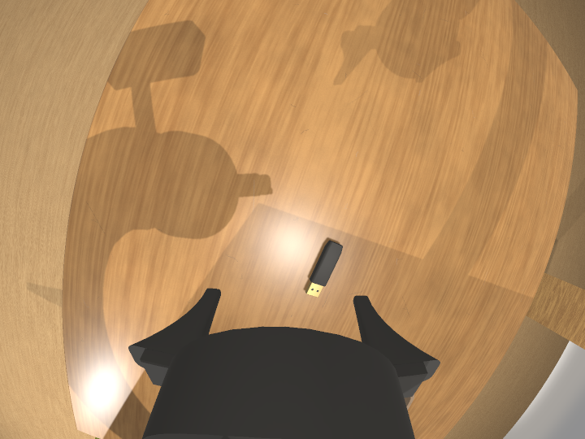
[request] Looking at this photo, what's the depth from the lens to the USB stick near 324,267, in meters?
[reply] The z-distance from the camera to the USB stick near 324,267 is 0.229 m.
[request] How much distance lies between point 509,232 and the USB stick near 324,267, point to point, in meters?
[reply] A string stretched from point 509,232 to the USB stick near 324,267 would measure 0.275 m.
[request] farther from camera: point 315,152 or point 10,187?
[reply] Between point 315,152 and point 10,187, the one lying at greater depth is point 10,187.
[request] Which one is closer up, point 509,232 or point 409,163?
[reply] Weighing point 509,232 against point 409,163 for camera distance, the nearer is point 409,163.
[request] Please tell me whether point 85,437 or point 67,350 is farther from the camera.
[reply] Of point 85,437 and point 67,350, the more distant from the viewpoint is point 85,437.
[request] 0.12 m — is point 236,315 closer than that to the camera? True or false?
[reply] False.
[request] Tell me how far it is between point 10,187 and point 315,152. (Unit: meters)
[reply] The distance from point 10,187 to point 315,152 is 1.222 m.
